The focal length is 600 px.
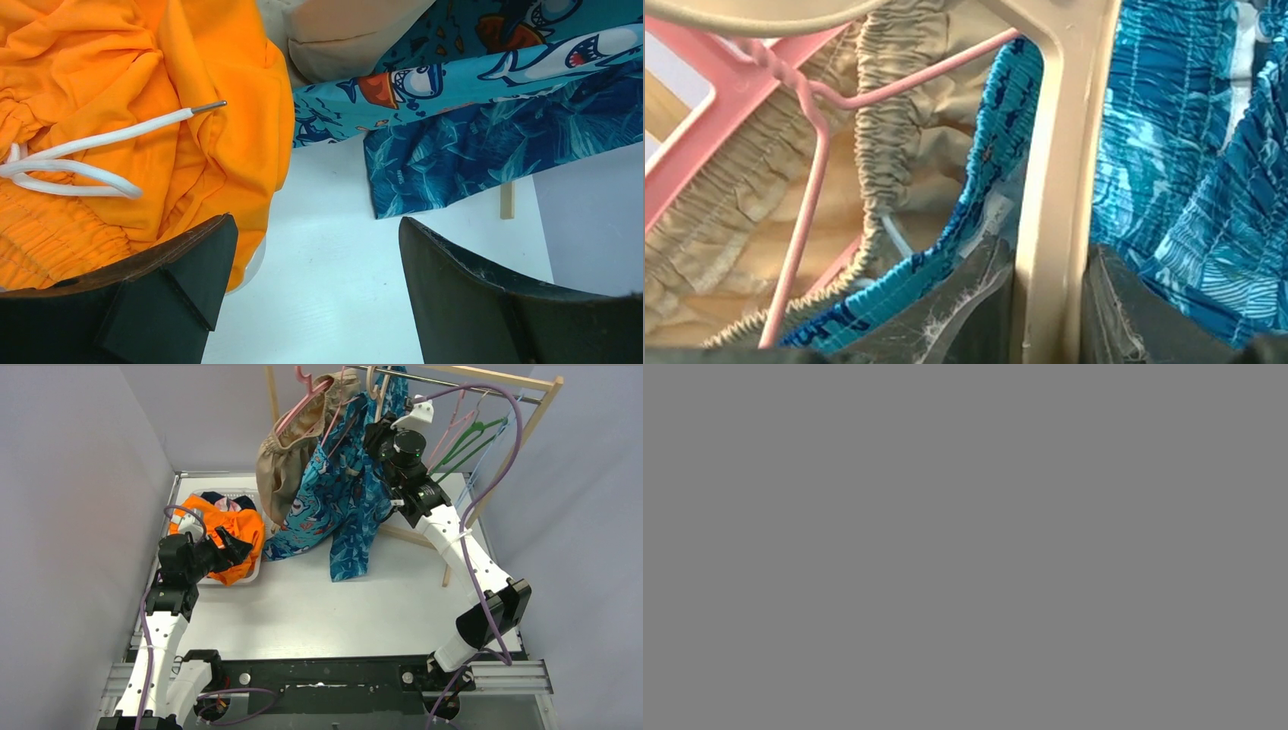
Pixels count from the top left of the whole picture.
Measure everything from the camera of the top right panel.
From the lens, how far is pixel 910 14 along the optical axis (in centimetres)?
27.4

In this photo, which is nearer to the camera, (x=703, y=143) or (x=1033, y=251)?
(x=1033, y=251)

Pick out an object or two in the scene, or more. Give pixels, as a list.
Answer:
- pink hanger [684, 143]
- beige hanger [1053, 128]

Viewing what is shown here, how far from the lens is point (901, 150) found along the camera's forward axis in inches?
11.29

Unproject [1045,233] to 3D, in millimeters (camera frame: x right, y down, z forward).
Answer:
(16, 10, 117)

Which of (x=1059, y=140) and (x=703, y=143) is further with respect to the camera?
(x=703, y=143)

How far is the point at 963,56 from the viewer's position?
0.919 ft

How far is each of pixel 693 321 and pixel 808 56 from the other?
129 mm

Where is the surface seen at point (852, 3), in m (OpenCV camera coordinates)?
(-0.020, -0.032, 0.110)

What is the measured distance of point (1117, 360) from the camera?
0.237ft

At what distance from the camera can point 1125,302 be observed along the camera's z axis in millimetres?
96

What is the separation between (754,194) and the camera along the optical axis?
28.4 cm

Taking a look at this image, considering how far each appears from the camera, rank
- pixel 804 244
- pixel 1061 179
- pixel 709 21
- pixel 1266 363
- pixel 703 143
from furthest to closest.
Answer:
pixel 804 244 > pixel 703 143 > pixel 1061 179 > pixel 709 21 > pixel 1266 363

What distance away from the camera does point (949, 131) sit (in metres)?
0.288

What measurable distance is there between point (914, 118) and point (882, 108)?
15mm

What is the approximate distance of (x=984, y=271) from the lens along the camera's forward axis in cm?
11.8

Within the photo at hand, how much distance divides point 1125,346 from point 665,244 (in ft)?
0.794
